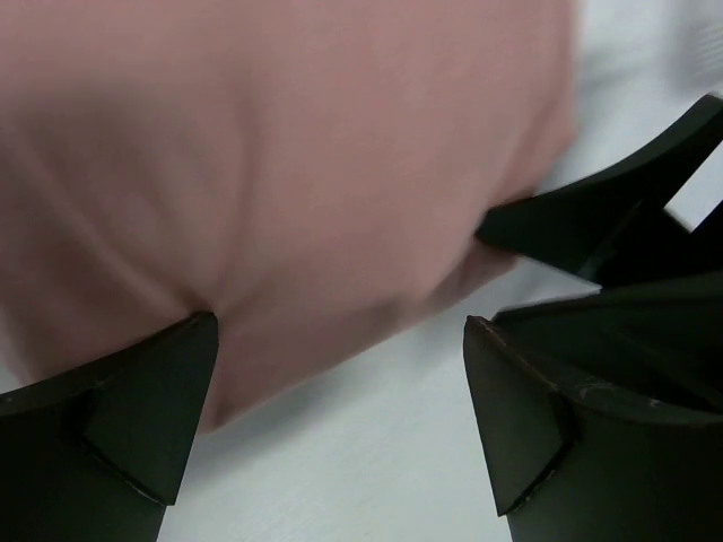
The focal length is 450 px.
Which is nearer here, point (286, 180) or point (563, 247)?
point (286, 180)

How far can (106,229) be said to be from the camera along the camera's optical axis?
136mm

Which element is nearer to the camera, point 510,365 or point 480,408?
point 510,365

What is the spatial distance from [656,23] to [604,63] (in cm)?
6.4

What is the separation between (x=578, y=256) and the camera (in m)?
0.228

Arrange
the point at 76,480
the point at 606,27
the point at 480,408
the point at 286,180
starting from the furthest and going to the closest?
the point at 606,27, the point at 286,180, the point at 480,408, the point at 76,480

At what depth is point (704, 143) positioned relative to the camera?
19.2 centimetres

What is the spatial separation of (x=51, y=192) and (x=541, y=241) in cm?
21.0

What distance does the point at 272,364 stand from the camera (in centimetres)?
18.3

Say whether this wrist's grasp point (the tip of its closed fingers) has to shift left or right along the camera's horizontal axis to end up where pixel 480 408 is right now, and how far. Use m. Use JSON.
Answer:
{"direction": "right", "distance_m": 0.043}

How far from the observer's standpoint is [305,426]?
0.213 m

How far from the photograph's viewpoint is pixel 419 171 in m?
0.207

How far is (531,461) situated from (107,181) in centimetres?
13.8

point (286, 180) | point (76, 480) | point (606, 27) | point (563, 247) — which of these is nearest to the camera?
point (76, 480)

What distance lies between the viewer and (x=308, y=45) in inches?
6.48

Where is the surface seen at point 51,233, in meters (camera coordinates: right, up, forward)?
(-0.088, 0.012, 0.128)

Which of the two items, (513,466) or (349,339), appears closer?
(513,466)

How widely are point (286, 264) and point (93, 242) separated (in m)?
0.067

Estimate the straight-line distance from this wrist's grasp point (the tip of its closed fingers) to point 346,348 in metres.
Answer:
0.059

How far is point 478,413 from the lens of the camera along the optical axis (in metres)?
0.131

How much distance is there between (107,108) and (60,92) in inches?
0.48

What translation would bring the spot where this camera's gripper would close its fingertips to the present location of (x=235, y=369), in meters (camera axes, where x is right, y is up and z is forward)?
(-0.040, -0.020, 0.022)

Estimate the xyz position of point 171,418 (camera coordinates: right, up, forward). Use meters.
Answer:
(-0.047, -0.037, 0.115)

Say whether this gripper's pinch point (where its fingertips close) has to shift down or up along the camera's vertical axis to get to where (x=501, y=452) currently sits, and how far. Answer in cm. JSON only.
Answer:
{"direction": "down", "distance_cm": 2.8}

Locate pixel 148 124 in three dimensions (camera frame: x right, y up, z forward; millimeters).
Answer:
(-64, 48, 139)

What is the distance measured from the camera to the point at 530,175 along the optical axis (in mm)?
258

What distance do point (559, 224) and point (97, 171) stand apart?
0.201m
